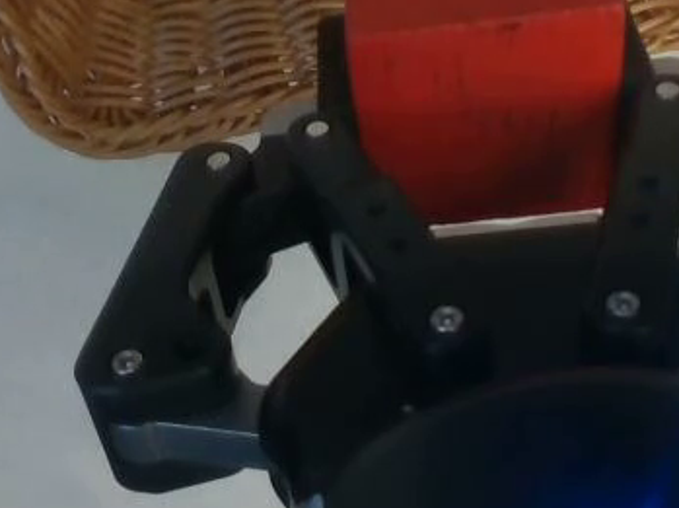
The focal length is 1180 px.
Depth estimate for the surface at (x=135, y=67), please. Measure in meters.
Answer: Approximately 0.382 m.
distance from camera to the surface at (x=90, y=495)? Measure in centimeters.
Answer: Approximately 58.7 cm.
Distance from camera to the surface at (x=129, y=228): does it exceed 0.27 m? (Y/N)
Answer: Y.
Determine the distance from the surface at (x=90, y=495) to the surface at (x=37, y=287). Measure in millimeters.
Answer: Approximately 138 mm.
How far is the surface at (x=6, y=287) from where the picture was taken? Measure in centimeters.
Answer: Approximately 49.5 cm.
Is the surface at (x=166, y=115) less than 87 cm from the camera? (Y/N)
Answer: Y.
